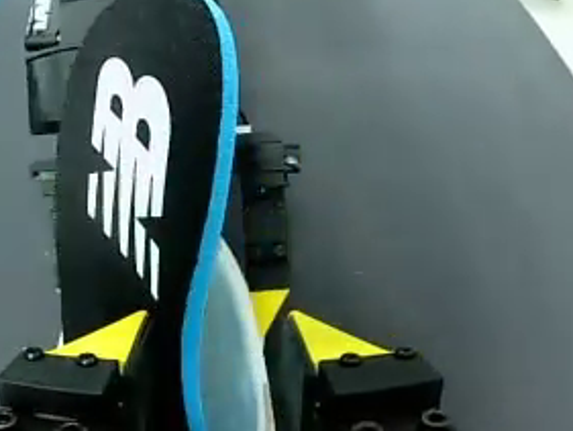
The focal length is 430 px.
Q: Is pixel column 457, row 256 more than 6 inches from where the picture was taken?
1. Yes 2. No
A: 1
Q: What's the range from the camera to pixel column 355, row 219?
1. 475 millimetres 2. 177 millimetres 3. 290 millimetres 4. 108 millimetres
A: 3
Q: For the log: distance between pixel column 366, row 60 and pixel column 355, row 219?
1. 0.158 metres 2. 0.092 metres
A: 1
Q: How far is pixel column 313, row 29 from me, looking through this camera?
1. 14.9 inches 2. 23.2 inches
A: 1
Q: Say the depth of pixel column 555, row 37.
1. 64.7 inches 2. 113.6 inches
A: 1
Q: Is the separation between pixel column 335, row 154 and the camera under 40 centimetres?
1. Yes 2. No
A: 1
